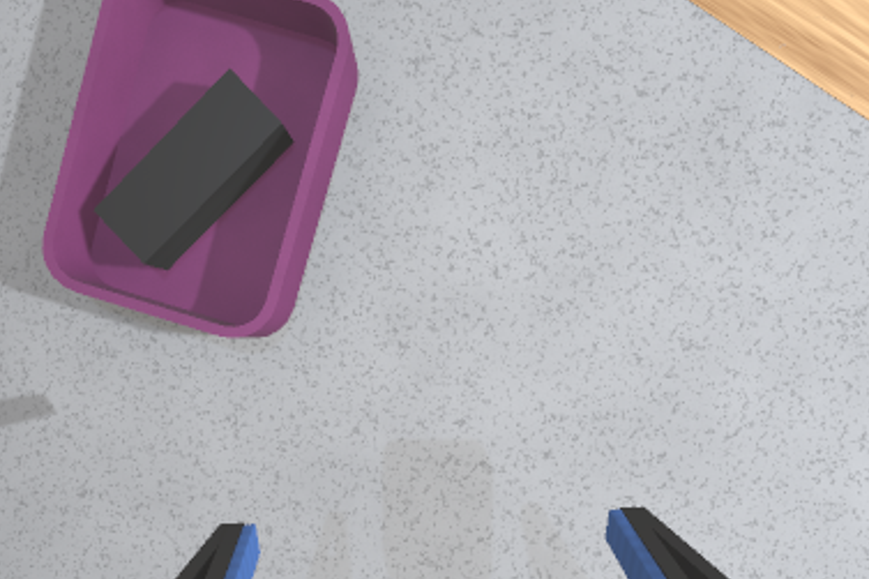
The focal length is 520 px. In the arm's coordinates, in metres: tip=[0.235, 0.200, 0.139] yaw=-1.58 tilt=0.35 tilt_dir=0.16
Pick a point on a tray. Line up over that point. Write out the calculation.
Tray: at (144, 93)
Where the gripper would land: (427, 424)
Error right in the image ≈ -0.105 m
Error up in the image ≈ 0.134 m
Image right, in the arm's axes = (cos(yaw), sin(yaw)) = (cos(-1.58), sin(-1.58)) = (-0.009, -1.000)
Image up, in the arm's axes = (-sin(yaw), cos(yaw)) = (1.000, -0.009)
Move = error right × image right + error up × image up = -0.105 × (-0.009, -1.000) + 0.134 × (1.000, -0.009) = (0.135, 0.104) m
New position = tip + move = (0.235, 0.200) + (0.135, 0.104) = (0.370, 0.304) m
Length of the move = √(0.135² + 0.104²) = 0.170 m
Lined up before the move (within 0.02 m)? 0.170 ≥ 0.02, so no
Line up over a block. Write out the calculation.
Block: at (194, 174)
Where the gripper would land: (427, 424)
Error right in the image ≈ -0.079 m
Error up in the image ≈ 0.096 m
Image right, in the arm's axes = (cos(yaw), sin(yaw)) = (cos(-1.58), sin(-1.58)) = (-0.009, -1.000)
Image up, in the arm's axes = (-sin(yaw), cos(yaw)) = (1.000, -0.009)
Move = error right × image right + error up × image up = -0.079 × (-0.009, -1.000) + 0.096 × (1.000, -0.009) = (0.097, 0.078) m
New position = tip + move = (0.235, 0.200) + (0.097, 0.078) = (0.332, 0.278) m
Length of the move = √(0.097² + 0.078²) = 0.124 m
Lined up before the move (within 0.02 m)? 0.124 ≥ 0.02, so no
